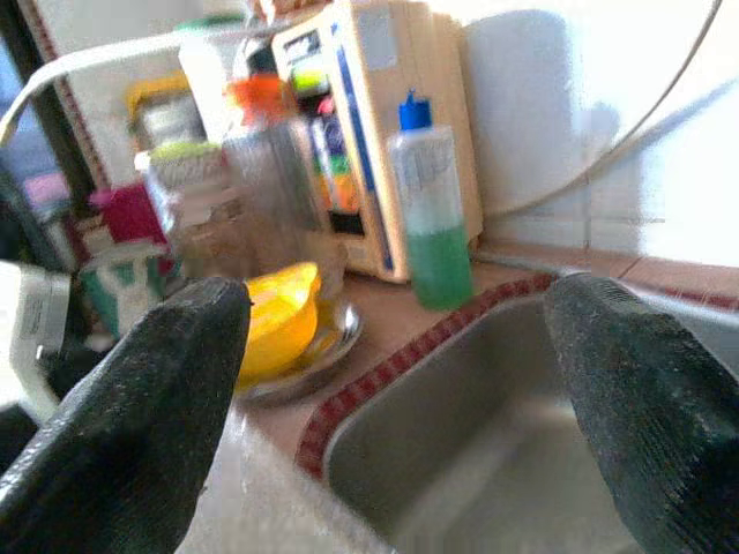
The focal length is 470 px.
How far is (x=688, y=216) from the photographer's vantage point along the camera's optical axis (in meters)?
0.429

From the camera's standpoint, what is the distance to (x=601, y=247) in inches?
19.82

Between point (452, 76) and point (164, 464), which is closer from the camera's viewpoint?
point (164, 464)

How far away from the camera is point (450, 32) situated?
489 mm

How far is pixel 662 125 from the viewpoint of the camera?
1.368ft

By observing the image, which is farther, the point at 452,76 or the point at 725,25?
the point at 452,76

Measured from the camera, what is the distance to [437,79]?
481 mm

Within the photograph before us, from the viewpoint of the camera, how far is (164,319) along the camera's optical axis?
74 mm

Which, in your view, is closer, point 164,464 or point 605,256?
point 164,464

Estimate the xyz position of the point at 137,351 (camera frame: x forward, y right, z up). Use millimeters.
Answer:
(66, -33, -12)

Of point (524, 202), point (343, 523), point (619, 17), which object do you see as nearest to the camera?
point (343, 523)

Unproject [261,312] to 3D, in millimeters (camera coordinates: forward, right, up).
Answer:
(424, -99, -38)

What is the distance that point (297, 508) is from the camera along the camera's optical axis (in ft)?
0.821

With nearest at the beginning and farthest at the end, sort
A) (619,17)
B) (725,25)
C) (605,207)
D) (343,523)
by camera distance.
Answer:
(343,523), (725,25), (619,17), (605,207)

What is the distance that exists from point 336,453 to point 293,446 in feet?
0.115

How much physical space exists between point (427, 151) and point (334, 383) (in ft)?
0.700

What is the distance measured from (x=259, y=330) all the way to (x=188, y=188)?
0.242 meters

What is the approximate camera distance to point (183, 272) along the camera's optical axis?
58.8 cm

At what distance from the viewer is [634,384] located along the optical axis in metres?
0.068

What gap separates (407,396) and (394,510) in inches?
3.86

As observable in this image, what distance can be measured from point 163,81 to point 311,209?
0.552m

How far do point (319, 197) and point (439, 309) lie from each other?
19.0 centimetres

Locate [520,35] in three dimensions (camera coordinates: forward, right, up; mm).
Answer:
(485, 158, 247)
